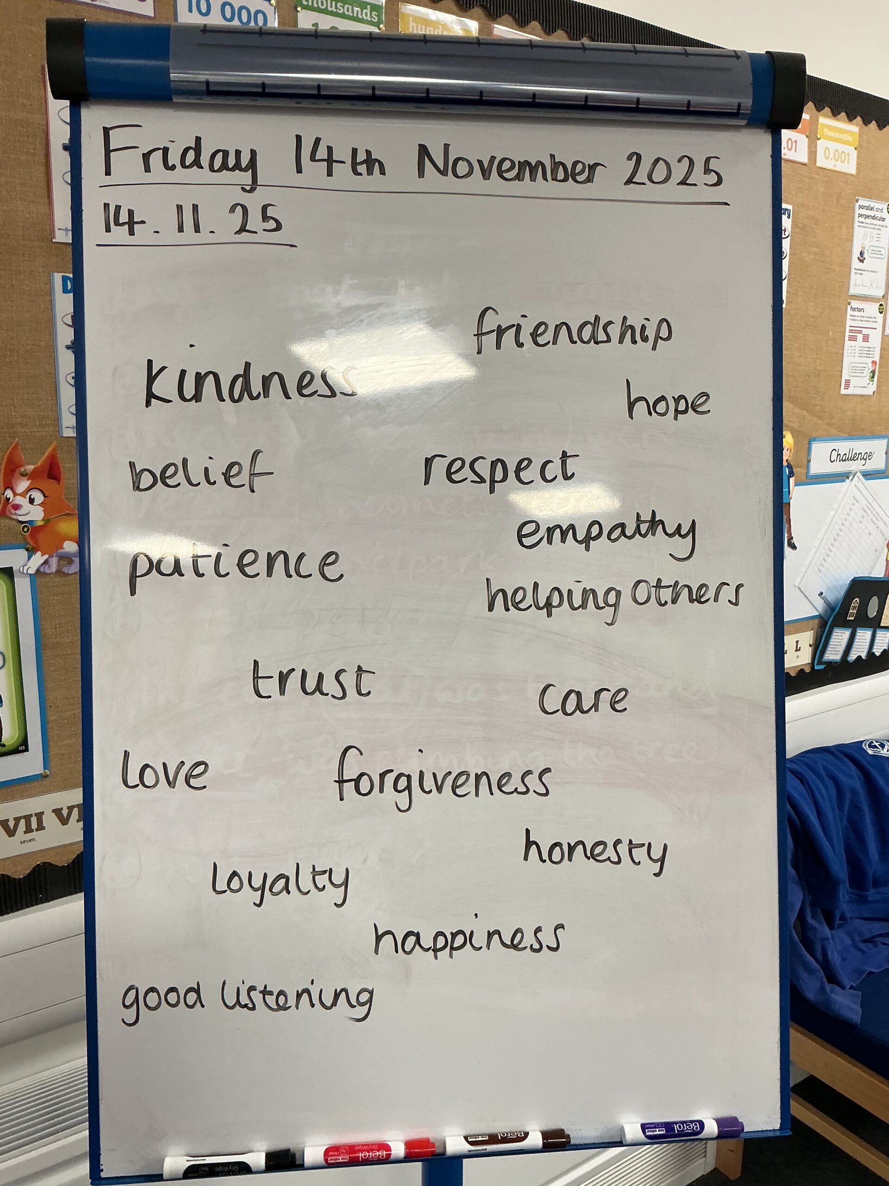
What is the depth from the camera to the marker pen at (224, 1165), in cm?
93.5
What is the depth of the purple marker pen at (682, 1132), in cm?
98.1
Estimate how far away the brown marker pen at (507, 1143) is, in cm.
96.3
